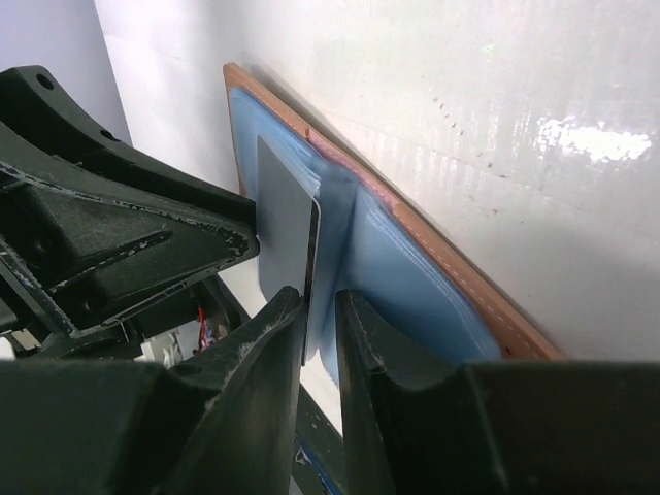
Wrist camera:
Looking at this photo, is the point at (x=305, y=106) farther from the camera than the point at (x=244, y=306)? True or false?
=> False
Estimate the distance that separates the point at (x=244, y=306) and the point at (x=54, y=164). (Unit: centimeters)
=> 17.0 centimetres
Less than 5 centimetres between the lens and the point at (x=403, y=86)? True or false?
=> False
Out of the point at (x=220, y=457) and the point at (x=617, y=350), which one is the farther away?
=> The point at (x=617, y=350)
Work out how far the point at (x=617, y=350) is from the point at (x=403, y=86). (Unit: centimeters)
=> 7.6 centimetres
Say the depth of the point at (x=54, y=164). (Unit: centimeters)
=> 14.0 centimetres
